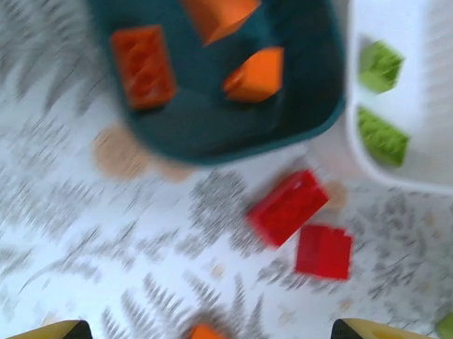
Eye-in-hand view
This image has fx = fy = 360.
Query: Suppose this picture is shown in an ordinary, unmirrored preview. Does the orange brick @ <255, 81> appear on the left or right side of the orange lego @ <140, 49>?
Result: Right.
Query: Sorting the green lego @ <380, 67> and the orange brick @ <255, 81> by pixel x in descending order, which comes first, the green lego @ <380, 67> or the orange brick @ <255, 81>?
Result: The green lego.
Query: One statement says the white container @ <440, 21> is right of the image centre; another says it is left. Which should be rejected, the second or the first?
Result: The second.
